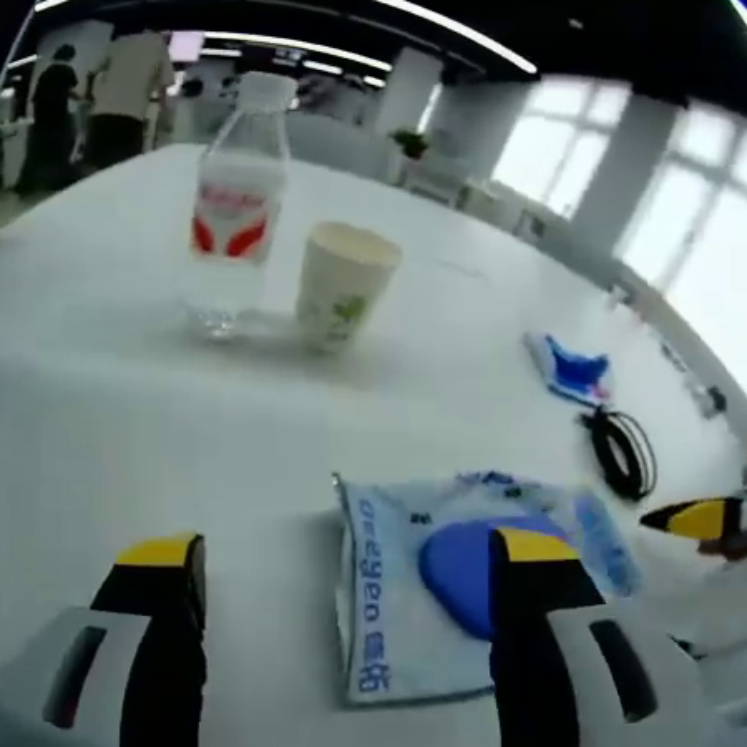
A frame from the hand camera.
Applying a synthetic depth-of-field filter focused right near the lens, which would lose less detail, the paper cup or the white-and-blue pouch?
The white-and-blue pouch.

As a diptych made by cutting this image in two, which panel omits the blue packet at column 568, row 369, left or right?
Left.

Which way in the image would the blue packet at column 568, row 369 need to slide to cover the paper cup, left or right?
Left.

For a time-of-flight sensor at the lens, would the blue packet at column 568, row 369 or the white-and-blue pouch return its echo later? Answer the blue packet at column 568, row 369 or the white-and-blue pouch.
The blue packet.

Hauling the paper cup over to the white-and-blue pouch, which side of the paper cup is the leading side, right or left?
Right.

